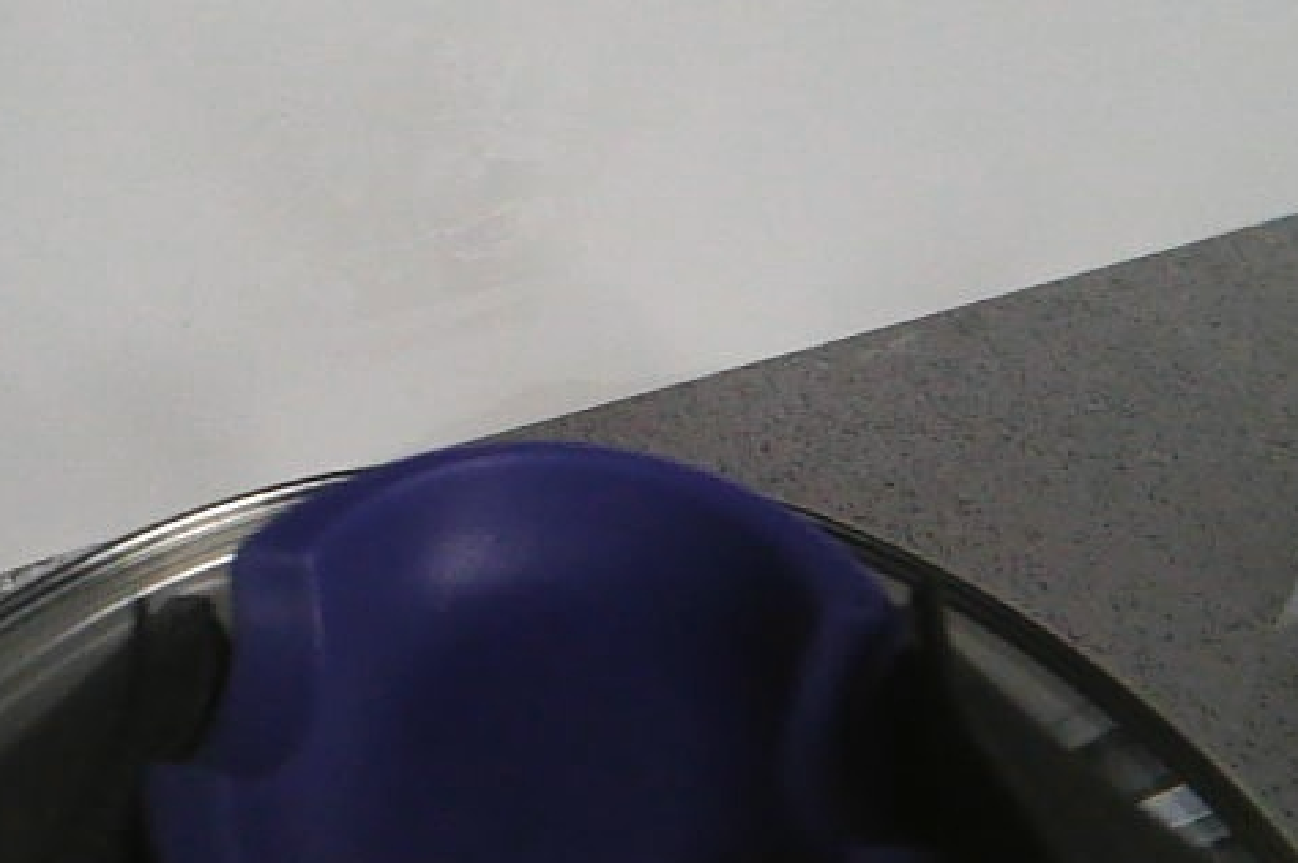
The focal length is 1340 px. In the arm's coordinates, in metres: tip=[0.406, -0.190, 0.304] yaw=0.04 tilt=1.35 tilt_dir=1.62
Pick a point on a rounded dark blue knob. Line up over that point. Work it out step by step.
Rounded dark blue knob: pixel (531, 741)
Going straight down, the gripper lands at: (540, 700)
Offset right in the picture ≈ 0.000 m
Offset up in the picture ≈ -0.004 m
Picture right, in the arm's axes = (cos(yaw), sin(yaw)) = (cos(0.04), sin(0.04)) = (0.999, 0.040)
Picture up, in the arm's axes = (-sin(yaw), cos(yaw)) = (-0.040, 0.999)
Move = offset right * picture right + offset up * picture up = 0.000 * (0.999, 0.040) + (-0.004) * (-0.040, 0.999) = (0.000, -0.004) m
New position = tip + move = (0.406, -0.190) + (0.000, -0.004) = (0.406, -0.194) m
Distance to move = sqrt(0.000^2 + (-0.004)^2) = 0.004 m
Lined up before the move (within 0.02 m)? 0.004 < 0.02, so yes
